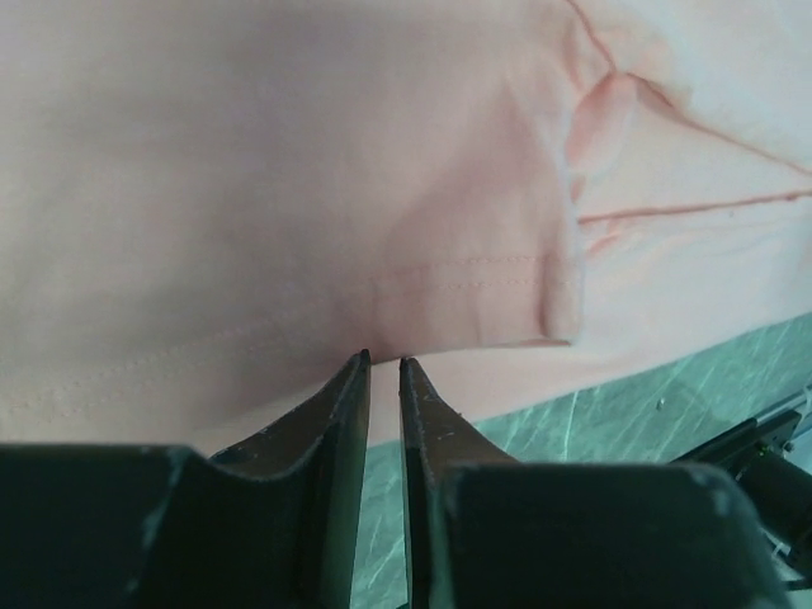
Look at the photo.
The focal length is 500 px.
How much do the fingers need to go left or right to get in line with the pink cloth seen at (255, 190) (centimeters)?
3.3 cm left
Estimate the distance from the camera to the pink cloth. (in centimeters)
12.7 cm
